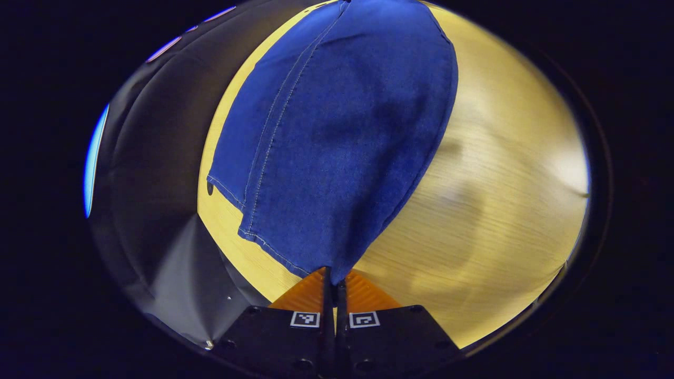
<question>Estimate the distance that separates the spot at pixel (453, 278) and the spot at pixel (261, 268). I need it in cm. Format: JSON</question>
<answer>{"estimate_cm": 25.8}</answer>
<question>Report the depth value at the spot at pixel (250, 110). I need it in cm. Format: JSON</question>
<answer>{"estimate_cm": 22.7}</answer>
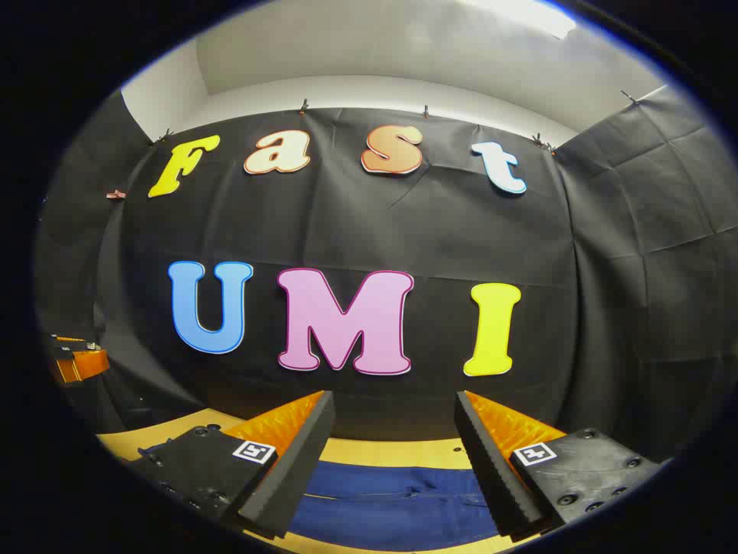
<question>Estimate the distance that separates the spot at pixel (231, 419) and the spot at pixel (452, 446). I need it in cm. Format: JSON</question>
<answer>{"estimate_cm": 72.6}</answer>
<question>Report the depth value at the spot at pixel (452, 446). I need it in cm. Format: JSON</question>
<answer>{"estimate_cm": 54.8}</answer>
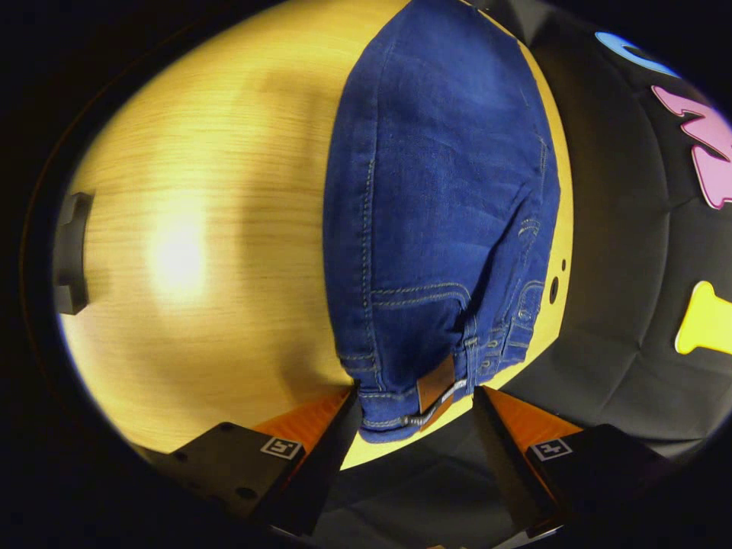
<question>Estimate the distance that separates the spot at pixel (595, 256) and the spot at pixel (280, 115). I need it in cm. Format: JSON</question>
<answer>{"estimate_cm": 62.1}</answer>
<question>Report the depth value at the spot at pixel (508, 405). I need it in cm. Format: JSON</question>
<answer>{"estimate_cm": 8.9}</answer>
